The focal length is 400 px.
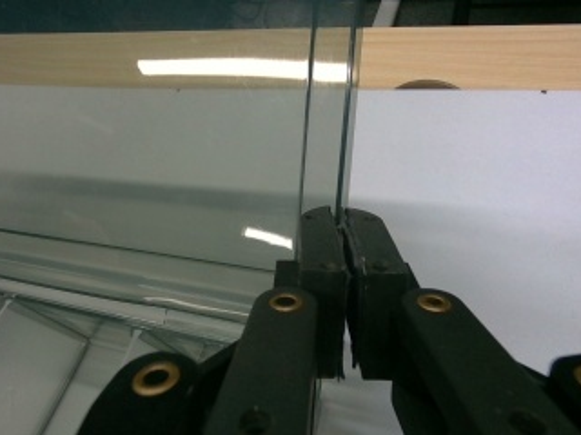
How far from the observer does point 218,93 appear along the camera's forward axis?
211mm

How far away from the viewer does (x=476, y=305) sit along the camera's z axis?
0.446ft

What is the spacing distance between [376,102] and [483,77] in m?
0.084

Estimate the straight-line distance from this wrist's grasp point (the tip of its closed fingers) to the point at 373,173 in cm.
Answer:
7.5

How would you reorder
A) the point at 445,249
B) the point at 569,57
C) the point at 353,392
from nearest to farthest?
1. the point at 353,392
2. the point at 445,249
3. the point at 569,57

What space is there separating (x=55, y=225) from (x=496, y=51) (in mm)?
270

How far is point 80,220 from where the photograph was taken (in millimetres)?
183

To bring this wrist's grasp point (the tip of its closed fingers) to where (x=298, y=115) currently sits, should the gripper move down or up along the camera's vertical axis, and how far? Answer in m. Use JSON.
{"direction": "up", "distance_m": 0.055}

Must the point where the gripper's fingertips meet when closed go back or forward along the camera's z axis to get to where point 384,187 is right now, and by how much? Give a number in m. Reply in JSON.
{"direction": "forward", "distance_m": 0.060}

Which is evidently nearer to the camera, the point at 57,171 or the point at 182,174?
the point at 182,174

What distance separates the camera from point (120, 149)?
20.6 centimetres

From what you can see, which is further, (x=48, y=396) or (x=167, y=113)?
(x=167, y=113)

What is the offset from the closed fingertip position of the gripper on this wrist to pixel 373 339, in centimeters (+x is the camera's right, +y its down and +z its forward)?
(0.3, 1.7, -3.7)

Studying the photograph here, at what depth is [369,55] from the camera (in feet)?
0.878

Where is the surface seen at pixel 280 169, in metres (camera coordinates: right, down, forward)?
(-0.004, -0.021, 0.172)

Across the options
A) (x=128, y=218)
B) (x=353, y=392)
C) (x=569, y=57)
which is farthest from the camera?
(x=569, y=57)

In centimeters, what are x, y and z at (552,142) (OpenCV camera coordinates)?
(11.4, -3.3, 16.6)

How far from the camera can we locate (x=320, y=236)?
8.8cm

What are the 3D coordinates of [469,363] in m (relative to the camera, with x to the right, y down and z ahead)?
(0.025, 0.021, 0.054)

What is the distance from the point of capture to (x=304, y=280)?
0.247 ft

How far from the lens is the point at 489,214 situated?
154 millimetres

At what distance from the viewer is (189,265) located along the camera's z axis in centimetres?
15.1

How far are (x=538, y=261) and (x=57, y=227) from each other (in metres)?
0.202

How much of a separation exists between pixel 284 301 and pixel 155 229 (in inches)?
4.51

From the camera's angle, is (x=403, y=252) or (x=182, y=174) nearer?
(x=403, y=252)

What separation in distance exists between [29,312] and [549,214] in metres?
0.189

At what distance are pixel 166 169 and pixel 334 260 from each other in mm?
133
